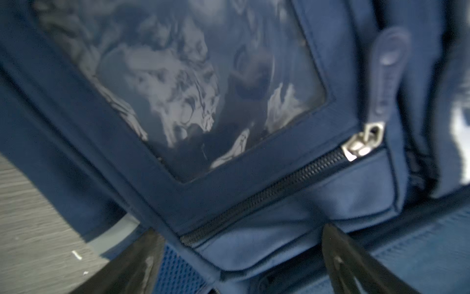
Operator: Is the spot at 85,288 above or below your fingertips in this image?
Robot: Below
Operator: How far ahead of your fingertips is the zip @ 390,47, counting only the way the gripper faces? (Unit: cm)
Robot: About 1.0cm
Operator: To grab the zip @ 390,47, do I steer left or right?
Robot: Right
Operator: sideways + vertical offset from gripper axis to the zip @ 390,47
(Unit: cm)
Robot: 6.0cm right and 9.0cm up
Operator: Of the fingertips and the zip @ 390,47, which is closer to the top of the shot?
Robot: The zip @ 390,47
